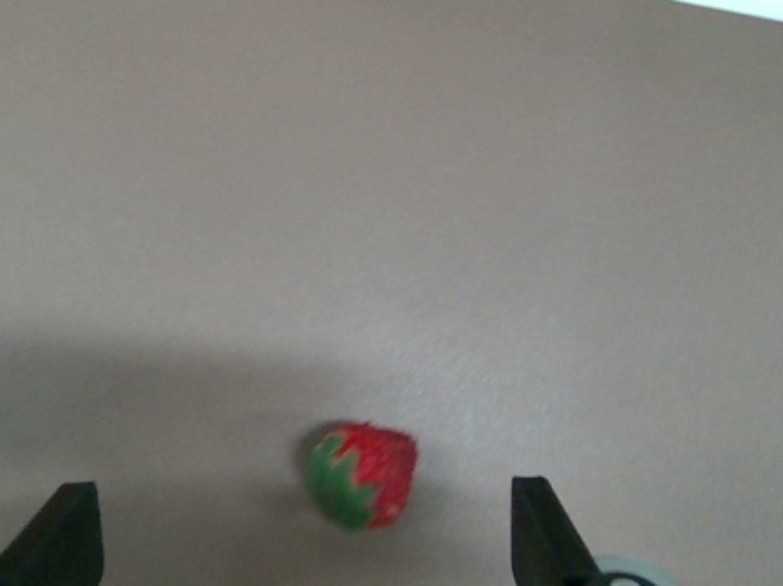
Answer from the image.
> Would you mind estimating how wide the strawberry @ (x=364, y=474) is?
32 millimetres
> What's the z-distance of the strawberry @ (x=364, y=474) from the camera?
202 millimetres
